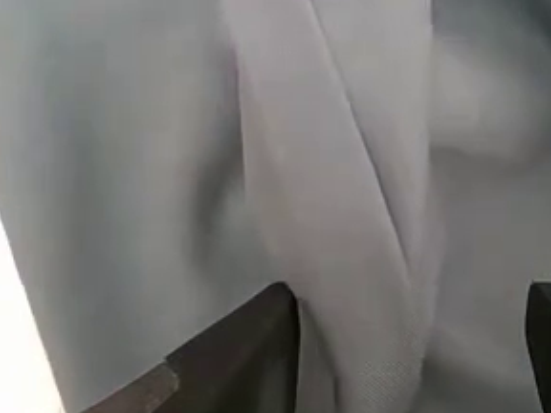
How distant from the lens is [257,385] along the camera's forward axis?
0.255 ft

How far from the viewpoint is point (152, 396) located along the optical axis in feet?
0.22

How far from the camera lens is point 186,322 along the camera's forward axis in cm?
12.7

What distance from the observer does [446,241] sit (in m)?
0.13

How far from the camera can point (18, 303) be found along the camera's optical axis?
0.455 feet

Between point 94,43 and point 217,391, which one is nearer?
point 217,391

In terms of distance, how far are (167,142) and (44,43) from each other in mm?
37

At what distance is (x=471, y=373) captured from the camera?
0.393ft

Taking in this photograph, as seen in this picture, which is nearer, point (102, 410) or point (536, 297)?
point (102, 410)

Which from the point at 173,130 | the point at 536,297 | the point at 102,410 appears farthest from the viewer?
the point at 173,130

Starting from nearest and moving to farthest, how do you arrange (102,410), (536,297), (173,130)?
(102,410), (536,297), (173,130)

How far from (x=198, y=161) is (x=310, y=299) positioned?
0.04 m

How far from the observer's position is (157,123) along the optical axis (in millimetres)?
135

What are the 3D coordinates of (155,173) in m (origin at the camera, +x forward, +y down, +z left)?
(0.133, -0.007, 0.024)

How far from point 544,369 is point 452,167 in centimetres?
5.0

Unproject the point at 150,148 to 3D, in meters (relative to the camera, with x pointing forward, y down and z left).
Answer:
(0.134, -0.012, 0.026)

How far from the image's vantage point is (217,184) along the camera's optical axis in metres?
0.13

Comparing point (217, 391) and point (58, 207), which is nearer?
point (217, 391)

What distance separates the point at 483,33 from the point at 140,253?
0.09m

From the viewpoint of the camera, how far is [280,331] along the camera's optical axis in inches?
3.48

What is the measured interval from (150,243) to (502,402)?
0.08m

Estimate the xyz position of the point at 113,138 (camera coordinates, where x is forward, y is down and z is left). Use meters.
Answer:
(0.137, -0.014, 0.034)

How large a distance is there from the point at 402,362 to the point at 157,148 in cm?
6.7
